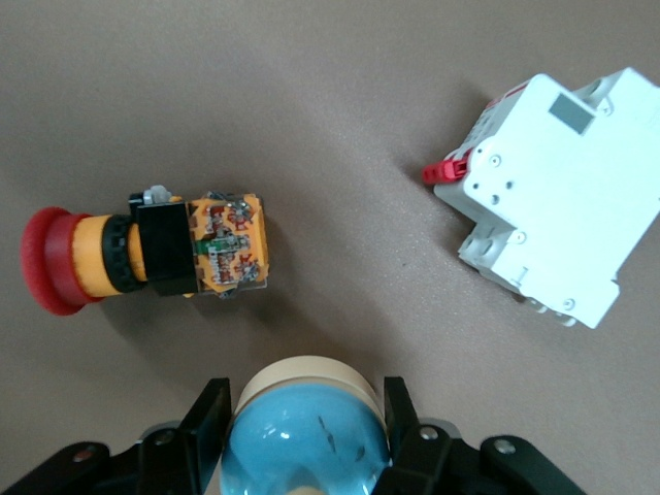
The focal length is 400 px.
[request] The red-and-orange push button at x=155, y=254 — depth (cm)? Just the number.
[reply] 13.2
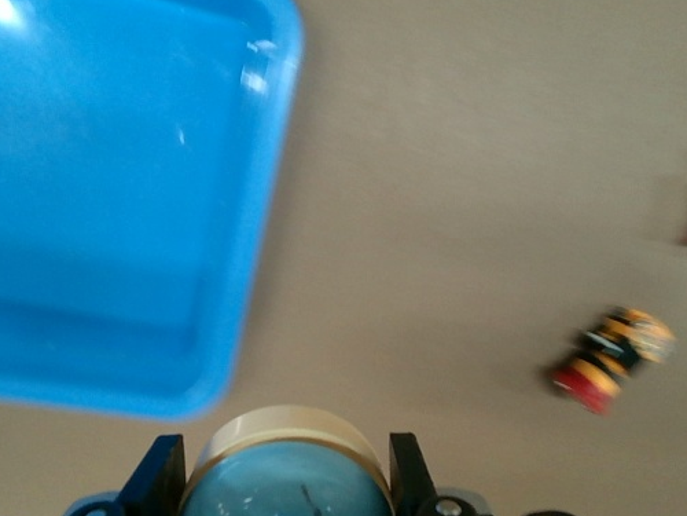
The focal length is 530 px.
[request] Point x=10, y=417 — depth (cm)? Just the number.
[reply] 33.7
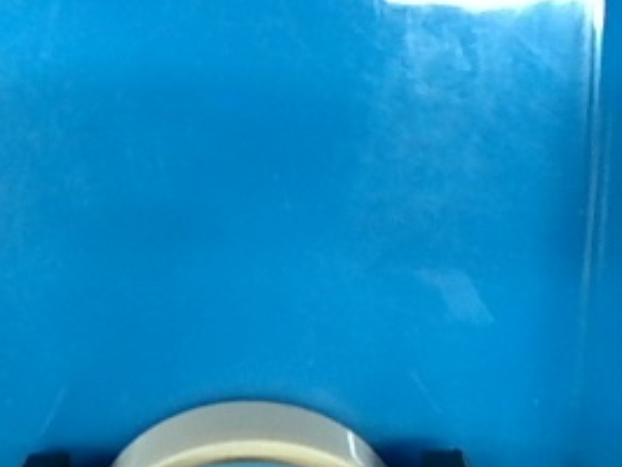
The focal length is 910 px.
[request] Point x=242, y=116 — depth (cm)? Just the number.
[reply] 15.0
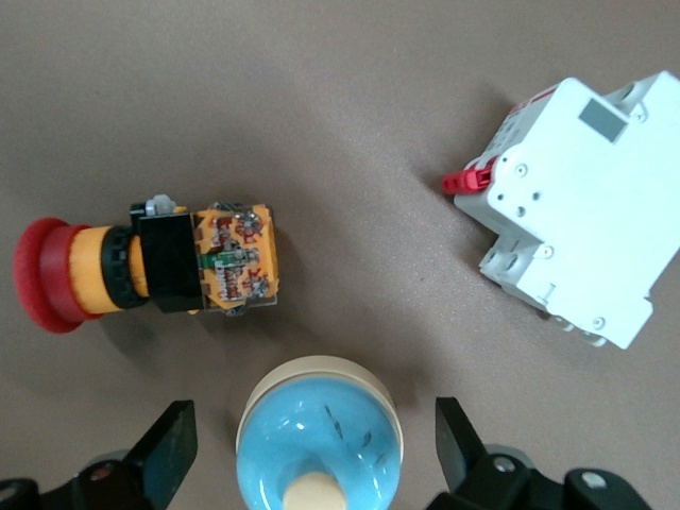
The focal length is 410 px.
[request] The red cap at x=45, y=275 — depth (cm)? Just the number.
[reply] 12.3
